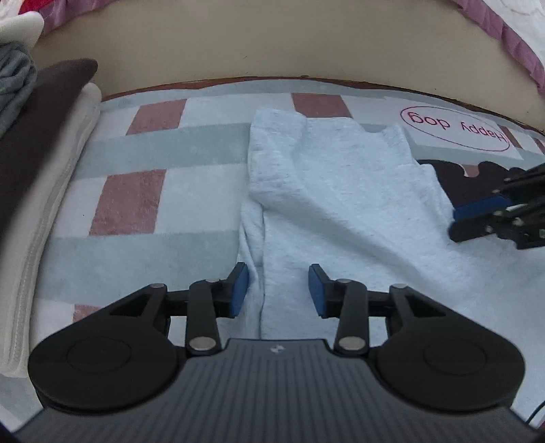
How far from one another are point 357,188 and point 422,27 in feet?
0.894

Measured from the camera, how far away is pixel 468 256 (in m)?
0.183

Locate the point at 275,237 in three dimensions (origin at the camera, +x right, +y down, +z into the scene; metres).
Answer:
(-0.002, 0.016, 0.187)

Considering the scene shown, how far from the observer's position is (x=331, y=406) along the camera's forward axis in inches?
1.60

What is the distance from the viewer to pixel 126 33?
0.212 metres

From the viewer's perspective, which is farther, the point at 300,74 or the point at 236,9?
the point at 300,74

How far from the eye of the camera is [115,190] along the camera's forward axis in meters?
0.211

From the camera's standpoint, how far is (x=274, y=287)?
164 millimetres

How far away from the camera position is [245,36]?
0.835 feet

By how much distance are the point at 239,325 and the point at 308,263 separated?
0.208ft

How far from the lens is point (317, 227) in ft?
0.624

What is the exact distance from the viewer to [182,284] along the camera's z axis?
16.9cm

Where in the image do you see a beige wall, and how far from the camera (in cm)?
(272,44), 26.8 cm

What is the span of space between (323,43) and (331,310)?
314mm

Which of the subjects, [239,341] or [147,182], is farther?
[147,182]

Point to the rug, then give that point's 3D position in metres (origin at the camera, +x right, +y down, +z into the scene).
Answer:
(136, 190), at (-0.133, -0.024, 0.212)

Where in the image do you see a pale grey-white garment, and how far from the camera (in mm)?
(341, 204), 199 mm

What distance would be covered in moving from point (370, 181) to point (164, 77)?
0.289 m

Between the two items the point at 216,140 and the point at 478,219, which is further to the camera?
the point at 216,140

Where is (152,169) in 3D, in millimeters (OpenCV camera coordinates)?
(-124, -46, 227)
